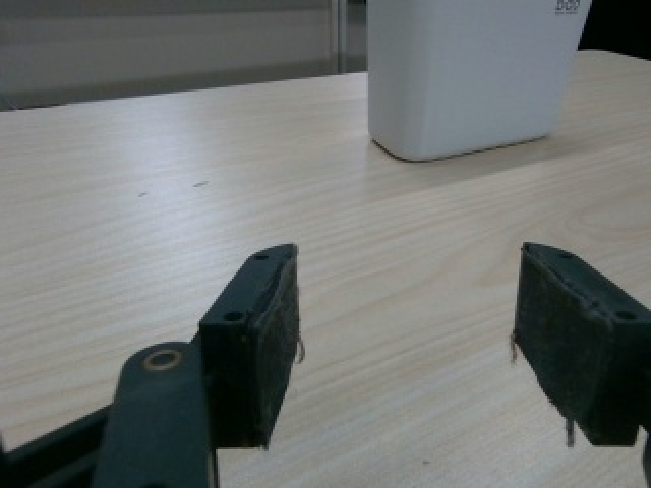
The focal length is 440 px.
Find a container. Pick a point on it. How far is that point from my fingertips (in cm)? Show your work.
Where the fingertips would meet: at (412, 273), depth ≈ 11.4 cm
Container: at (472, 70), depth ≈ 27.4 cm
Ahead = object depth - fingertip depth = 27.4 - 11.4 = 16.0 cm
Right of the fingertips ≈ 5.2 cm
Down from the fingertips ≈ -11.6 cm
Straight-line distance = √(ahead² + right² + down²) = √(16.0² + 5.2² + (-11.6)²) = 20.4 cm
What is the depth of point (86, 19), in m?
1.222
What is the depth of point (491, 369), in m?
0.162
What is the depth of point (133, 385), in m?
0.062
